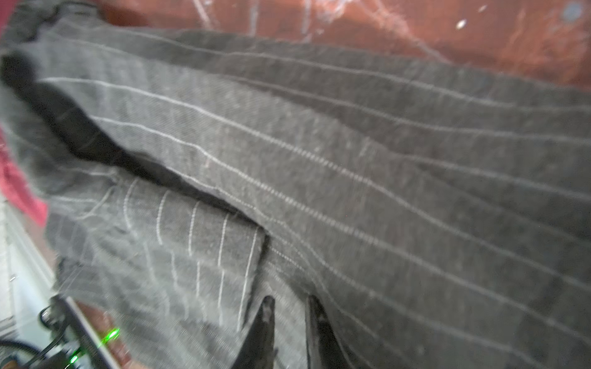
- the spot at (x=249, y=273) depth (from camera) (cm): 11.2
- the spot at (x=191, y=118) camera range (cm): 9.2
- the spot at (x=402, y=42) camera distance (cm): 8.4
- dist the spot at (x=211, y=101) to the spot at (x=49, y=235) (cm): 22.7
